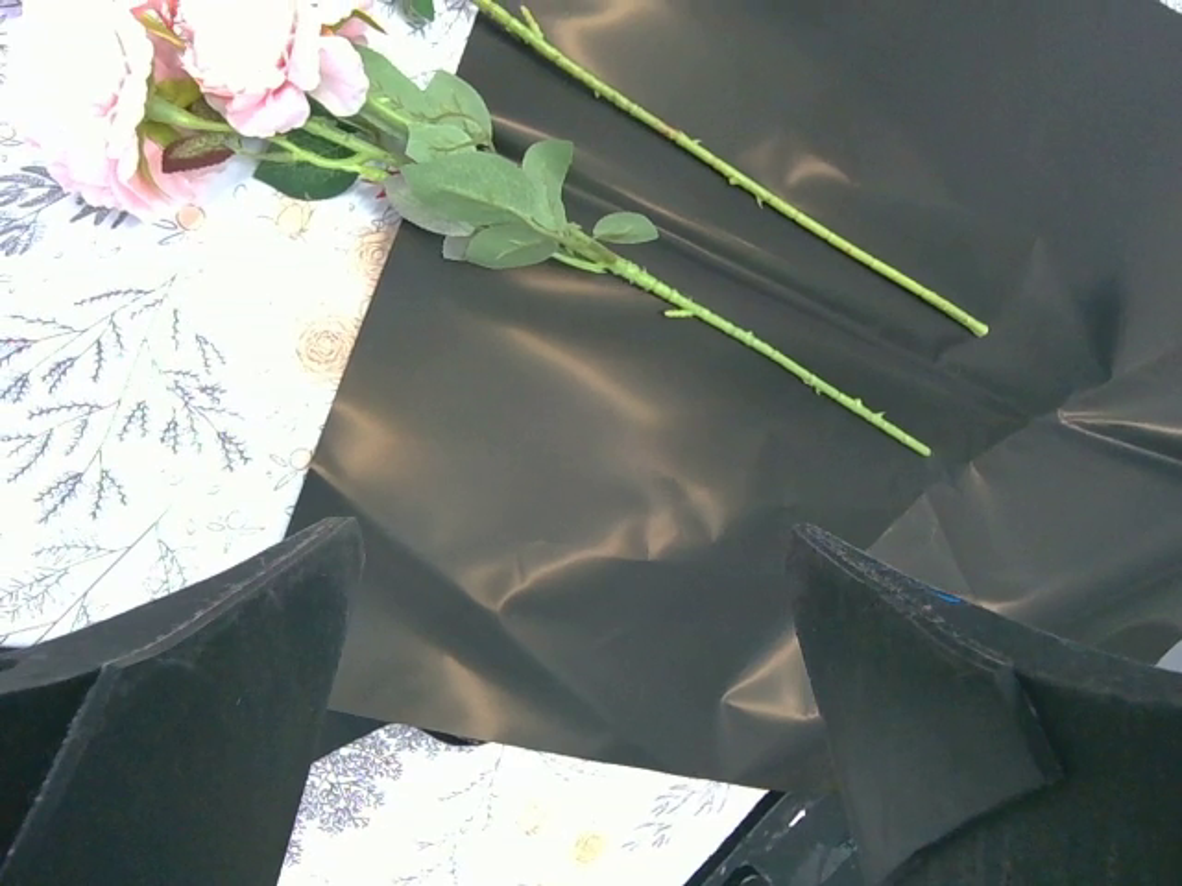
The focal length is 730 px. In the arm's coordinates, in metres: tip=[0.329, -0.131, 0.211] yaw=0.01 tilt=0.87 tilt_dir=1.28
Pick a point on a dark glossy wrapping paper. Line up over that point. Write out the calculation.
Dark glossy wrapping paper: pixel (577, 475)
Where the gripper would land: (439, 468)
Gap right in the image ≈ 0.065 m
Gap up in the image ≈ -0.005 m
Image right, in the arm's axes = (cos(yaw), sin(yaw)) = (cos(0.01), sin(0.01)) = (1.000, 0.010)
Image up, in the arm's axes = (-sin(yaw), cos(yaw)) = (-0.010, 1.000)
Move = gap right × image right + gap up × image up = 0.065 × (1.000, 0.010) + (-0.005) × (-0.010, 1.000) = (0.065, -0.004) m
Target = tip + move = (0.329, -0.131) + (0.065, -0.004) = (0.394, -0.135) m
Distance to move = √(0.065² + (-0.004)²) = 0.065 m
Already lined up (within 0.02 m)? 0.065 ≥ 0.02, so no
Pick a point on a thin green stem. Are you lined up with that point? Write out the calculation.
Thin green stem: pixel (527, 32)
Where the gripper would land: (439, 468)
Gap right in the image ≈ 0.038 m
Gap up in the image ≈ 0.193 m
Image right, in the arm's axes = (cos(yaw), sin(yaw)) = (cos(0.01), sin(0.01)) = (1.000, 0.010)
Image up, in the arm's axes = (-sin(yaw), cos(yaw)) = (-0.010, 1.000)
Move = gap right × image right + gap up × image up = 0.038 × (1.000, 0.010) + 0.193 × (-0.010, 1.000) = (0.036, 0.193) m
Target = tip + move = (0.329, -0.131) + (0.036, 0.193) = (0.365, 0.062) m
Distance to move = √(0.036² + 0.193²) = 0.196 m
Lined up (within 0.02 m)? 0.196 ≥ 0.02, so no
